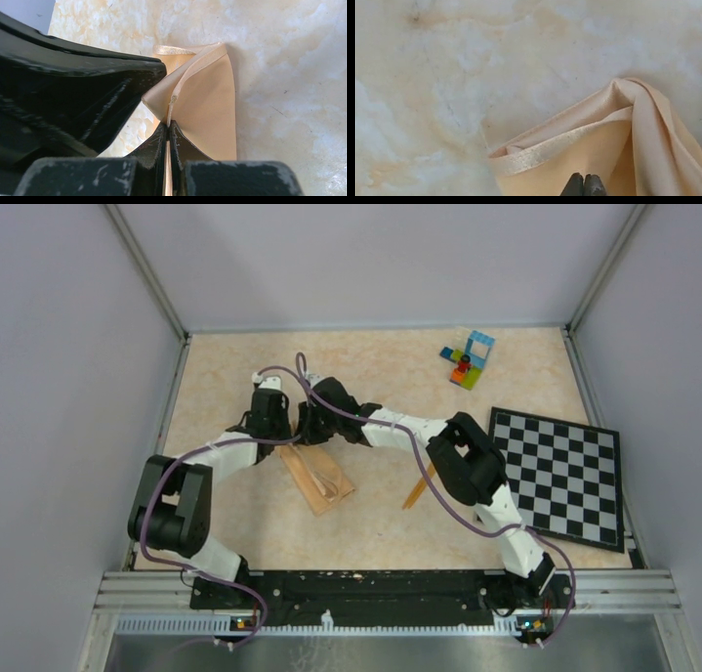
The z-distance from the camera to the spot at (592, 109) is 17.8 centimetres.
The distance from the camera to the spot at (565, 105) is 18.4 centimetres.
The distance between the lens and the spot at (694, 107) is 17.8 centimetres.
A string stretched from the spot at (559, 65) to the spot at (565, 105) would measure 1.8 centimetres.
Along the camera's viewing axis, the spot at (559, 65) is 18.4 centimetres out.
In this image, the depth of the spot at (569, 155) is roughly 17.2 centimetres.
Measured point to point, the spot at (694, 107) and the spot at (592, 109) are 4.9 centimetres apart.
